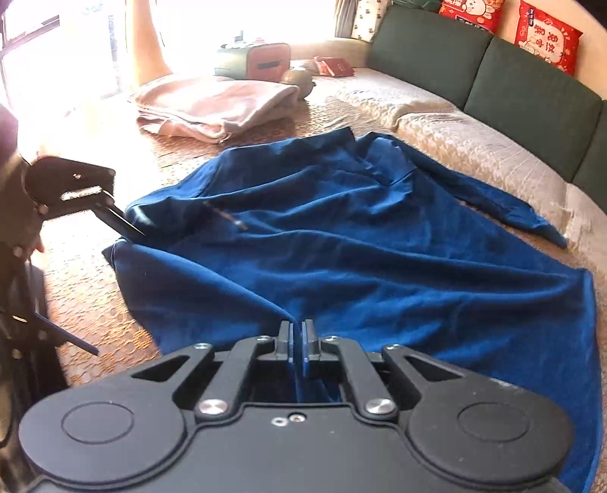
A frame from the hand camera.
pixel (434,38) depth = 0.929 metres
pixel (362,168) z-depth = 0.407 metres
pixel (240,266) observed depth = 0.297 metres
estimated depth of pixel (345,250) = 0.308 metres
pixel (438,140) z distance from camera = 0.698 metres
